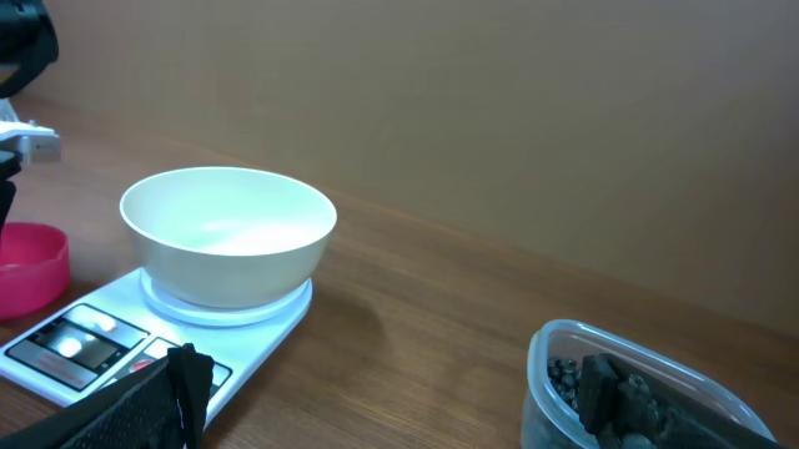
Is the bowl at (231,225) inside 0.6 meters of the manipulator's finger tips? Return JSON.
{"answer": true}

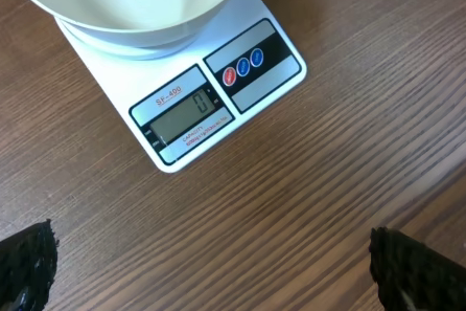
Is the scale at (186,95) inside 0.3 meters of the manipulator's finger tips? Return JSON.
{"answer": true}

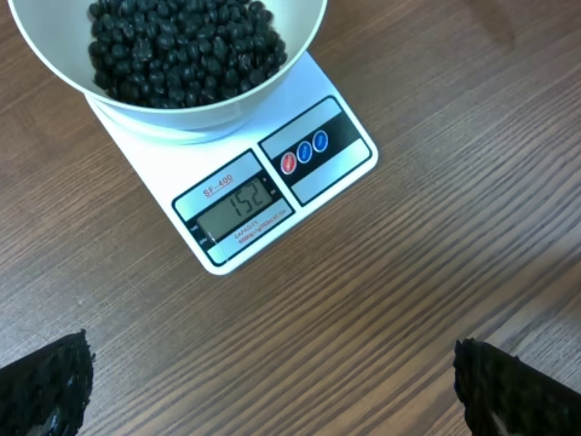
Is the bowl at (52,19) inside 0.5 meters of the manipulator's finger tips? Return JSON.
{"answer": true}

